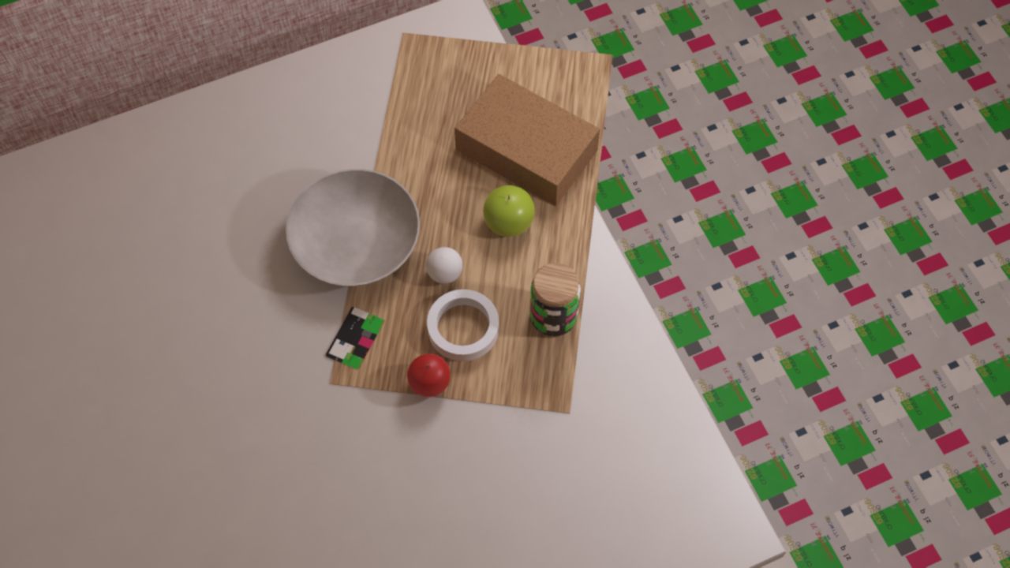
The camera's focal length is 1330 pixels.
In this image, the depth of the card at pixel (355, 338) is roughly 1.91 m.
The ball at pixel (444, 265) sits 1.90 m from the camera.
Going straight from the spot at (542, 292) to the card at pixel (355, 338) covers 0.29 m.
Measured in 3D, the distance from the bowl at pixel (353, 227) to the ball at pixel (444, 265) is 0.17 m.
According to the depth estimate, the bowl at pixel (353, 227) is 1.99 m from the camera.
